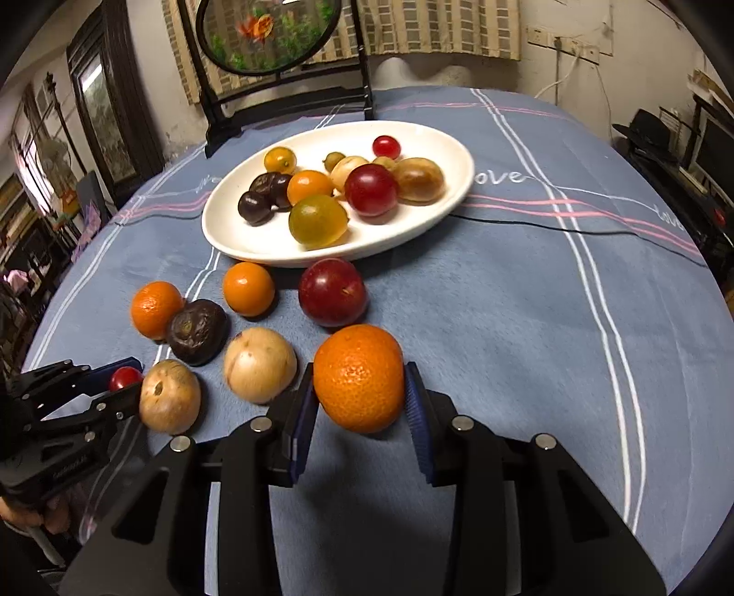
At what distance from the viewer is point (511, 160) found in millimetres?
257

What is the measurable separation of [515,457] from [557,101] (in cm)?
127.4

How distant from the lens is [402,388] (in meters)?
0.102

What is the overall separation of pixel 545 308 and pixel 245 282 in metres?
0.186

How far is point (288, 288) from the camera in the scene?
19.2 centimetres

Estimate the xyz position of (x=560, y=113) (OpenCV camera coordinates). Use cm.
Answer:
(39.9, -37.8, 37.1)

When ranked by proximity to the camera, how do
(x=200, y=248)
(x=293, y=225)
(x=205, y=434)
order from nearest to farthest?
1. (x=205, y=434)
2. (x=293, y=225)
3. (x=200, y=248)

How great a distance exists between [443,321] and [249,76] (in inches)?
23.29

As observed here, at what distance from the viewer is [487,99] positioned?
41.0cm

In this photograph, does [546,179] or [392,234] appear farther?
[546,179]

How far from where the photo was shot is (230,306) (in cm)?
17.2

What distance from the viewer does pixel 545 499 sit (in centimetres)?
4.3

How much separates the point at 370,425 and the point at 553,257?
17.1 cm

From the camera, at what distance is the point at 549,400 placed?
11.4cm

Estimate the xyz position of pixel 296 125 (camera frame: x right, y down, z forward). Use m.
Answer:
(-0.129, -0.334, 0.457)

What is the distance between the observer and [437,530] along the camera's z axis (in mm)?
89

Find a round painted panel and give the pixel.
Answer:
(271,36)

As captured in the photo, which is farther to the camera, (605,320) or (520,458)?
(605,320)
